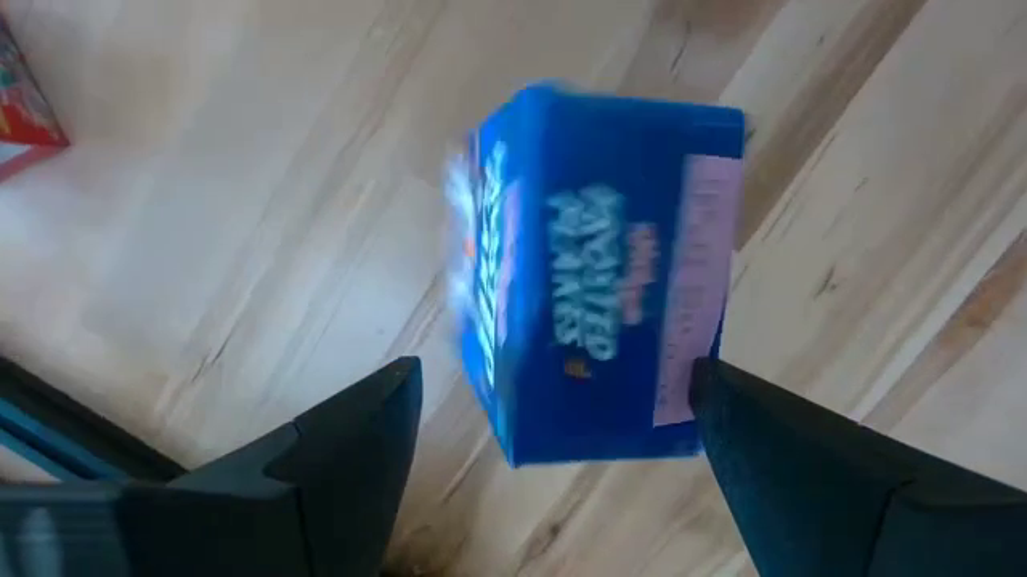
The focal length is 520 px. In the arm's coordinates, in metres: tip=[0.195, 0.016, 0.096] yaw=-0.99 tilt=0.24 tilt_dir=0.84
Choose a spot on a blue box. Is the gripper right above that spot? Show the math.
Blue box: at (597, 273)
Spot straight below the gripper: (564, 383)
Offset right in the picture ≈ 0.006 m
Offset up in the picture ≈ 0.025 m
Picture right, in the arm's axes = (cos(yaw), sin(yaw)) = (cos(-0.99), sin(-0.99)) = (0.549, -0.836)
Picture up, in the arm's axes = (-sin(yaw), cos(yaw)) = (0.836, 0.549)
Move = offset right × picture right + offset up × picture up = 0.006 × (0.549, -0.836) + 0.025 × (0.836, 0.549) = (0.024, 0.009) m
Goal = tip + move = (0.195, 0.016) + (0.024, 0.009) = (0.219, 0.025) m
Distance to move = √(0.024² + 0.009²) = 0.026 m
Lined up (within 0.02 m)? 0.026 ≥ 0.02, so no
